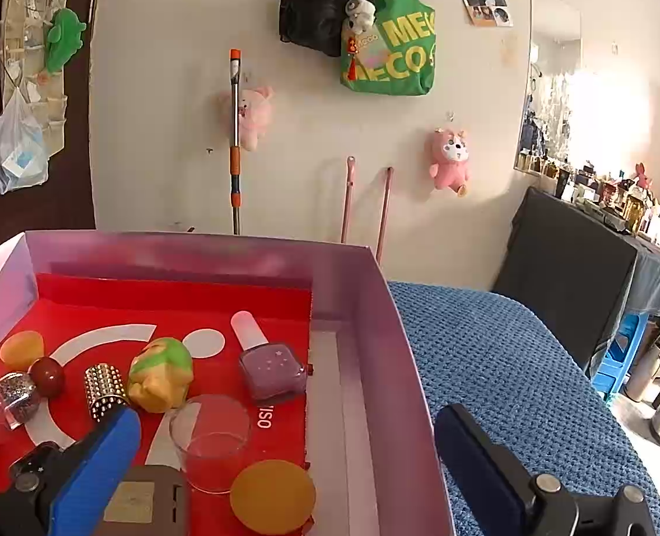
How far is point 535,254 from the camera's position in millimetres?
1274

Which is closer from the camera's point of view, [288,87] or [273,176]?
[288,87]

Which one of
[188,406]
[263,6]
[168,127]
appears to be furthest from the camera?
[168,127]

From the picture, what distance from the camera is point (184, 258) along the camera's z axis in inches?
10.31

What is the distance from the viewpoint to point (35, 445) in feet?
0.43

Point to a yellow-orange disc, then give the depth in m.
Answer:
[272, 495], 0.130 m

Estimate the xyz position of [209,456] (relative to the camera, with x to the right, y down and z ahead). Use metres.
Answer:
(-0.050, 0.080, 0.130)

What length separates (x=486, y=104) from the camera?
1.23 meters

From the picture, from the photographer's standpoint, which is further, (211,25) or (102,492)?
(211,25)

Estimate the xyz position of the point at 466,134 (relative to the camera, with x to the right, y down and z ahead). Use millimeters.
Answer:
(546, -530, 1272)

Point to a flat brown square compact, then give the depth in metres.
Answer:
(143, 512), 0.106 metres

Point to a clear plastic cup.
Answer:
[211, 440]

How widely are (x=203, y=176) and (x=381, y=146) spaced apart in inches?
26.79

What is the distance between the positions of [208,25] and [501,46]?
1.12m

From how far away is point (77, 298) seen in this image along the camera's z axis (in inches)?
10.05

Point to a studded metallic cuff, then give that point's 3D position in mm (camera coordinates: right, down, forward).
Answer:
[105,388], at (-125, 66, 164)

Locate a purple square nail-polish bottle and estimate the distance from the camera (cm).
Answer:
(271,370), 20.1 cm

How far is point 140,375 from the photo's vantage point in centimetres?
16.9

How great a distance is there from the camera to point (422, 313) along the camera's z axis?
1.097 ft

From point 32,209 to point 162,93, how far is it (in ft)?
2.09

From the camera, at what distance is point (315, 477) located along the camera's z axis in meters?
0.16

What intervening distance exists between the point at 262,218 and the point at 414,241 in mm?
618
